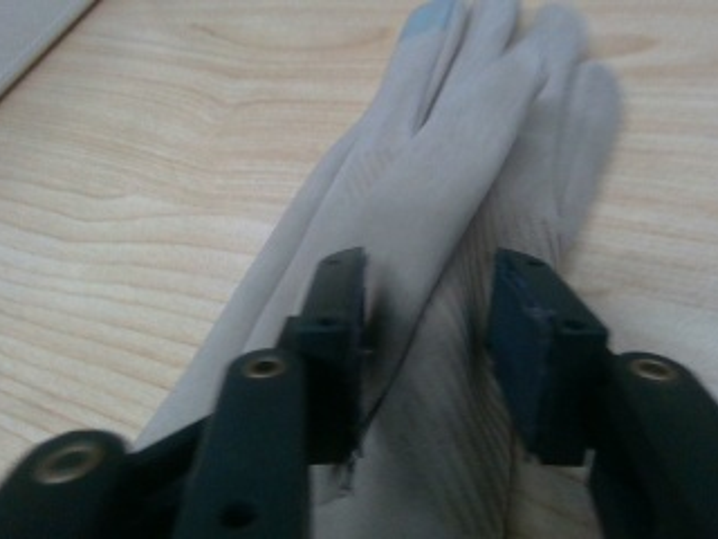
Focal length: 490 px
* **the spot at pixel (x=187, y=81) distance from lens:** 20.3 cm
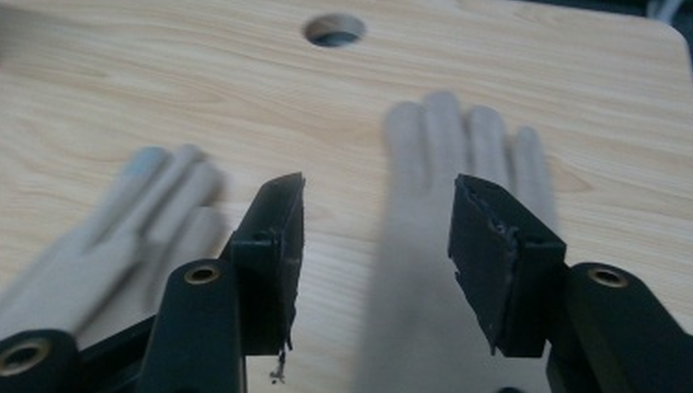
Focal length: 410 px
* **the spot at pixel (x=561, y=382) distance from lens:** 6.9 cm
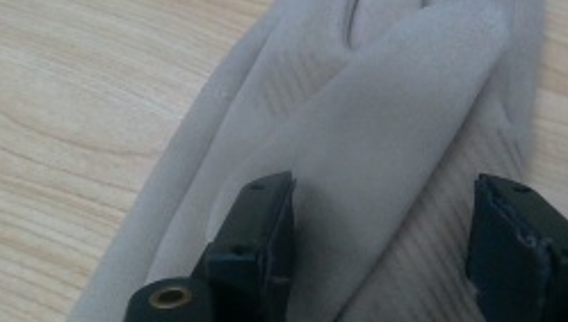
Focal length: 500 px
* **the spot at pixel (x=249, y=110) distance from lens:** 11.2 cm
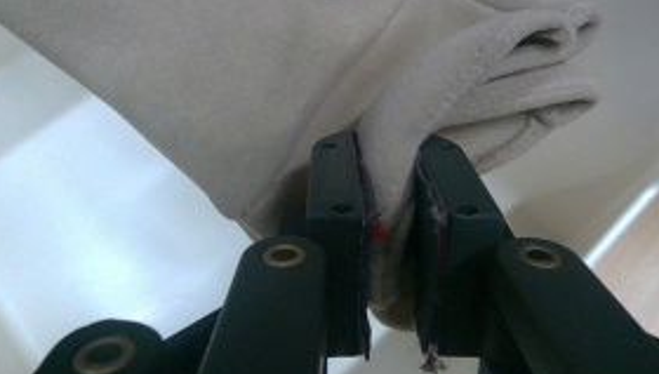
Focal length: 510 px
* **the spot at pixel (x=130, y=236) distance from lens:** 24.2 cm
